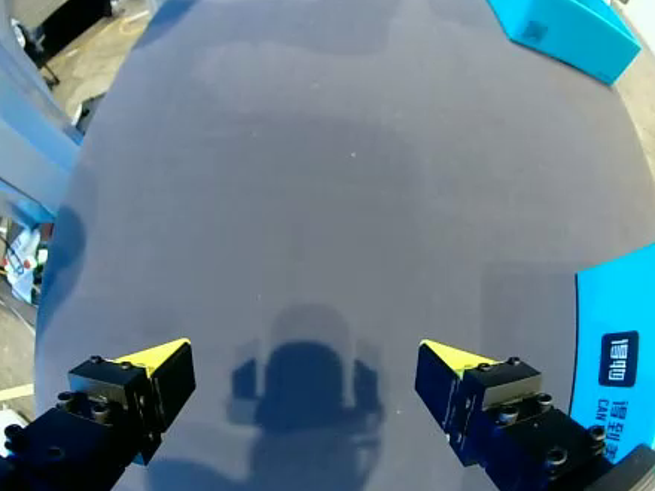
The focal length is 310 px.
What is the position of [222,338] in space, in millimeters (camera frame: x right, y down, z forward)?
(-94, 85, 264)

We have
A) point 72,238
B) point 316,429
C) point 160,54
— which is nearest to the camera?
point 316,429

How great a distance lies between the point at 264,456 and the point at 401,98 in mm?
411

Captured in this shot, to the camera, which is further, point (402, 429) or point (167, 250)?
point (167, 250)

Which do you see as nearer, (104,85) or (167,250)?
(167,250)

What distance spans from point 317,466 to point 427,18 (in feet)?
2.028

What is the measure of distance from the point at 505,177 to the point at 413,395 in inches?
10.14

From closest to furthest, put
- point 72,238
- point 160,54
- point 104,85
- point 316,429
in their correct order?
point 316,429
point 72,238
point 160,54
point 104,85

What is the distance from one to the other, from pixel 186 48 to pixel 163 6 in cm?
18.6

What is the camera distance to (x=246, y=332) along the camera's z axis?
0.267 metres

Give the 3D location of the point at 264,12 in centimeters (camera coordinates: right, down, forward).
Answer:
(-9.3, -36.4, 38.4)

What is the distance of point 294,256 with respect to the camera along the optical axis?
28.7 centimetres

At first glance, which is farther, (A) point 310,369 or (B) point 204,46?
(B) point 204,46

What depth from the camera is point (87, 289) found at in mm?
266

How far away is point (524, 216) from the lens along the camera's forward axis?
0.308 metres

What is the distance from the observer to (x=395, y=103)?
338mm

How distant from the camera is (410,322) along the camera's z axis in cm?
27.5

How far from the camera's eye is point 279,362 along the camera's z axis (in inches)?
10.29

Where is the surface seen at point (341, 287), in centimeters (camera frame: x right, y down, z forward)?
(1.3, 3.8, 28.1)

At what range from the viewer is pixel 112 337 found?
0.839 ft

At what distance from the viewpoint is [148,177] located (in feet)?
0.992

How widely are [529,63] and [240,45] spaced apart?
47.0cm

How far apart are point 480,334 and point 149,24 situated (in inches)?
26.26
